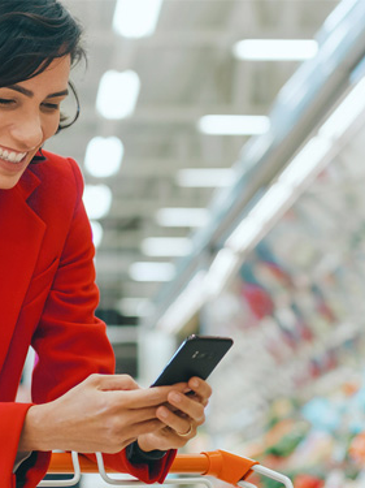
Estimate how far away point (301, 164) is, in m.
3.814
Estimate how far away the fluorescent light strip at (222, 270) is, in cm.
621.9
